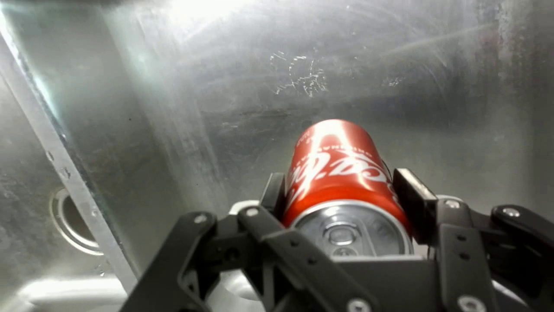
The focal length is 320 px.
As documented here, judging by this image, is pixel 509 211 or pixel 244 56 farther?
pixel 244 56

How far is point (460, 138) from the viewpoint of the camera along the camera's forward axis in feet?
0.979

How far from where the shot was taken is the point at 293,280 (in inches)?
3.22

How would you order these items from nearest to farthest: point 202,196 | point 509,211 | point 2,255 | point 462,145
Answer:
point 509,211
point 462,145
point 202,196
point 2,255

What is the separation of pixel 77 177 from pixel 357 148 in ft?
0.749

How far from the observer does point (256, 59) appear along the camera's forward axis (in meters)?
0.312

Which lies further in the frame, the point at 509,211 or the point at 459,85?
the point at 459,85

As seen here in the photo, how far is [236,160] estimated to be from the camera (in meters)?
0.365

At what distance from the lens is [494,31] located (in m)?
0.258

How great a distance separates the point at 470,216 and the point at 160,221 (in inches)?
11.58

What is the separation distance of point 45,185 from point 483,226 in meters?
0.534

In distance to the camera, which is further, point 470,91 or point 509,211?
point 470,91

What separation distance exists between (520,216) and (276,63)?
24.2 centimetres

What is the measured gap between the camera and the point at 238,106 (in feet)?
1.106

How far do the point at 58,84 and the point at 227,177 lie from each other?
189 mm

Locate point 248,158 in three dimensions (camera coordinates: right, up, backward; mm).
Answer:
(-36, -7, -361)

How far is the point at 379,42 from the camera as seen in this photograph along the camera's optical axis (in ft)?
0.921

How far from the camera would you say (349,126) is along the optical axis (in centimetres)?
18.5

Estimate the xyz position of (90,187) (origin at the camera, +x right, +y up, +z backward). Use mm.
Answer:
(-158, -29, -263)

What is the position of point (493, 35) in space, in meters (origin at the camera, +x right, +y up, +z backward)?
(0.175, 0.096, -0.259)

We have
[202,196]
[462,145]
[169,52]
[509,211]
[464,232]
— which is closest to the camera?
[464,232]

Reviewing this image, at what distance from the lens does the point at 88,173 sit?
26.1 cm

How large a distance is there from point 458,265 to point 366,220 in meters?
0.050
